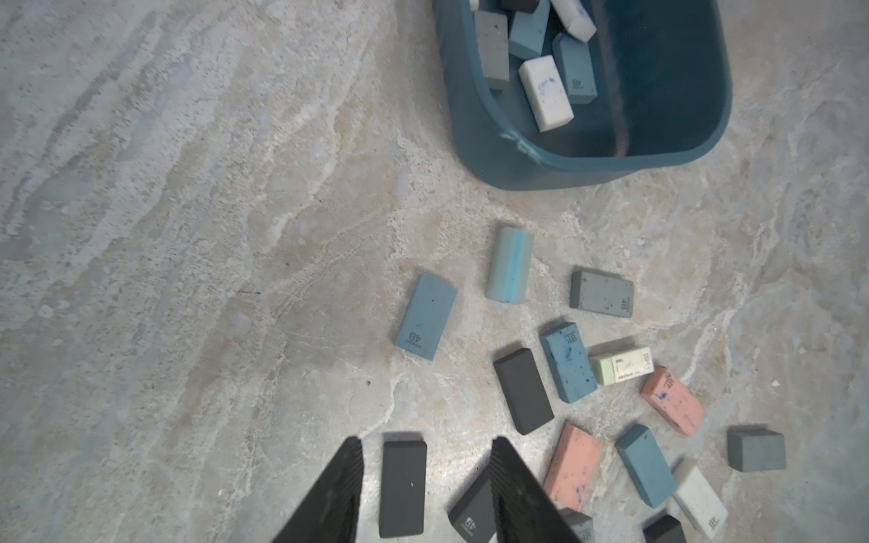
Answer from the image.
To crop this photo so the cream eraser at 620,367 is cut out but the black eraser at 403,484 stays in, which side should be trimmed: right or left?
right
Would you be wrong to say the cream eraser at 620,367 is in neither the centre nor the right of the picture?
yes
Moving your eyes upward from the bottom of the picture, which do you hit first: the cream eraser at 620,367 or the pale blue eraser at 509,263?
the cream eraser
